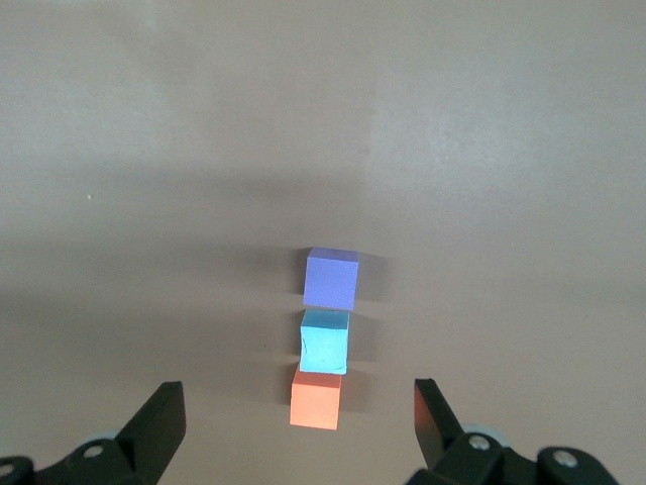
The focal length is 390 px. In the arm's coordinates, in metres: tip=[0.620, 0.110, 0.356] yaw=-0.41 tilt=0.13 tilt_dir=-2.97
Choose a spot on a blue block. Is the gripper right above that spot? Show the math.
Blue block: at (333, 268)
Spot straight below the gripper: (345, 238)
Error right in the image ≈ -0.011 m
Error up in the image ≈ -0.024 m
Image right, in the arm's axes = (cos(yaw), sin(yaw)) = (cos(-0.41), sin(-0.41)) = (0.917, -0.399)
Image up, in the arm's axes = (-sin(yaw), cos(yaw)) = (0.399, 0.917)
Move = error right × image right + error up × image up = -0.011 × (0.917, -0.399) + (-0.024) × (0.399, 0.917) = (-0.020, -0.018) m
New position = tip + move = (0.620, 0.110) + (-0.020, -0.018) = (0.600, 0.092) m
Length of the move = √((-0.020)² + (-0.018)²) = 0.027 m
Lined up (within 0.02 m)? 0.027 ≥ 0.02, so no
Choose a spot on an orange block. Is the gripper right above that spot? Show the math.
Orange block: at (315, 391)
Spot straight below the gripper: (345, 238)
Error right in the image ≈ -0.036 m
Error up in the image ≈ -0.187 m
Image right, in the arm's axes = (cos(yaw), sin(yaw)) = (cos(-0.41), sin(-0.41)) = (0.917, -0.399)
Image up, in the arm's axes = (-sin(yaw), cos(yaw)) = (0.399, 0.917)
Move = error right × image right + error up × image up = -0.036 × (0.917, -0.399) + (-0.187) × (0.399, 0.917) = (-0.108, -0.157) m
New position = tip + move = (0.620, 0.110) + (-0.108, -0.157) = (0.512, -0.047) m
Length of the move = √((-0.108)² + (-0.157)²) = 0.191 m
Lined up (within 0.02 m)? 0.191 ≥ 0.02, so no
